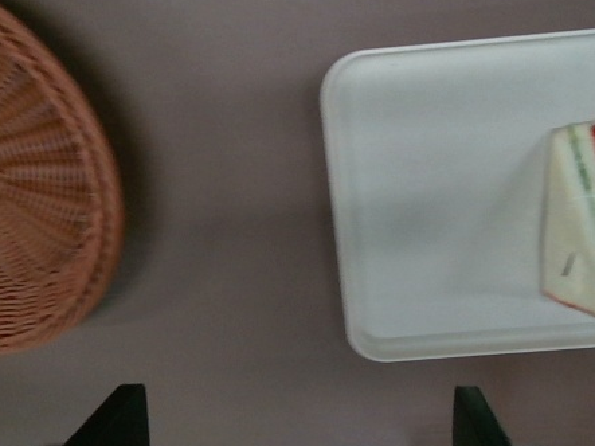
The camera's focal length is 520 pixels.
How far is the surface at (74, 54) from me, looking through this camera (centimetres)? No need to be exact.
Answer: 39 cm
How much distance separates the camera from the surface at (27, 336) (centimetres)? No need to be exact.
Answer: 42 cm
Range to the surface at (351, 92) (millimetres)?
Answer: 375 mm
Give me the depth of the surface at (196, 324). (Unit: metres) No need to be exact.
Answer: 0.47 m
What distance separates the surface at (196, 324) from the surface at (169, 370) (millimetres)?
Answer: 60 mm
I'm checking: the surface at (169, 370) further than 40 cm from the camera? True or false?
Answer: true
